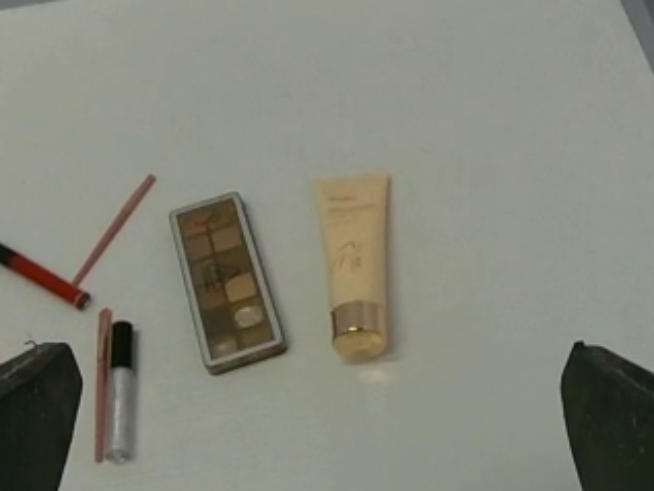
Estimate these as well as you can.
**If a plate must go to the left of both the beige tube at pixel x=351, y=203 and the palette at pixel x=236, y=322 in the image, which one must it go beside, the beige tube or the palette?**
The palette

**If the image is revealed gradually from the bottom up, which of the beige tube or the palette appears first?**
The palette

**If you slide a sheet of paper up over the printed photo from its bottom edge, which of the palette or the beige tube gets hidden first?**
The palette

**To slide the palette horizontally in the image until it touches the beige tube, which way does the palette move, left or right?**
Right

